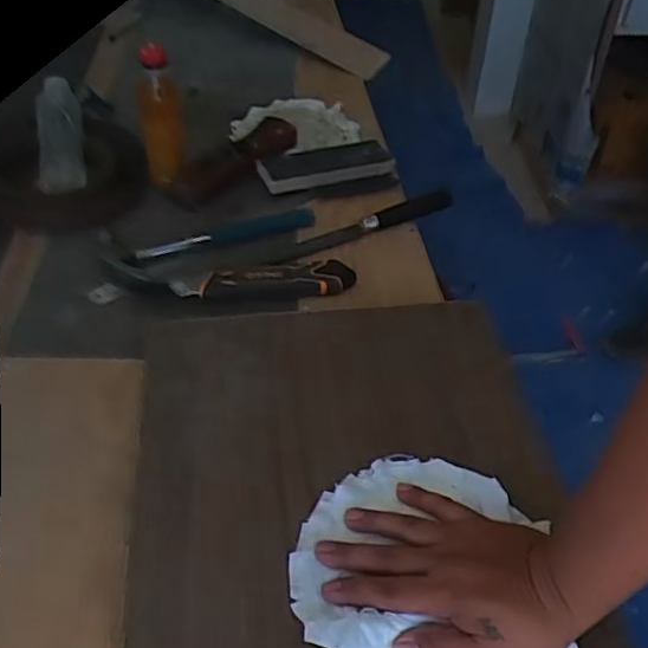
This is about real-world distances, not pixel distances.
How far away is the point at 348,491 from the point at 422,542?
0.076 meters

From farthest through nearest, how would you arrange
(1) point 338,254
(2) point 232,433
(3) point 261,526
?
1. (1) point 338,254
2. (2) point 232,433
3. (3) point 261,526

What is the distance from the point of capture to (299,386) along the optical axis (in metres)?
0.624

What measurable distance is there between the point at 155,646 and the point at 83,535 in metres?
0.123

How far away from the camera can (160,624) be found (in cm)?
46.0

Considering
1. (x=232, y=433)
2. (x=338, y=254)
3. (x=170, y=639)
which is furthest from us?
(x=338, y=254)

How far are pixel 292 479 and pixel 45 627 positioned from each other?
205mm

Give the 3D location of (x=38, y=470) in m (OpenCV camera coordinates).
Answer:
(-0.234, 0.120, 0.564)

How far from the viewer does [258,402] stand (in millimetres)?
614

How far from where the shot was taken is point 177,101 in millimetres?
826

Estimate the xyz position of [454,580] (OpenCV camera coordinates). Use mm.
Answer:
(85, 167, 450)

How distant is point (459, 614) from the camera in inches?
17.20

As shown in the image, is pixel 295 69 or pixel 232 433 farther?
pixel 295 69

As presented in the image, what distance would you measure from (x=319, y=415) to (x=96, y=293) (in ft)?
0.969

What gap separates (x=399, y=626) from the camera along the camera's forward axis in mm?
450

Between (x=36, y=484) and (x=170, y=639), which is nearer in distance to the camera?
(x=170, y=639)

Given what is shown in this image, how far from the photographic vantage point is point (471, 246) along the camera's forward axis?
5.415 feet

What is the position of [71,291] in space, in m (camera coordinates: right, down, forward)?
(-0.268, -0.034, 0.730)

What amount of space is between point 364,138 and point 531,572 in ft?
2.224

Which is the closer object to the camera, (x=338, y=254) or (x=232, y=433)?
(x=232, y=433)

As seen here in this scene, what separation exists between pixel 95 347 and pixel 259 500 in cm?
26.0

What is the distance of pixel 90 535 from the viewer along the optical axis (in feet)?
1.752

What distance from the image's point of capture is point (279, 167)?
887 millimetres
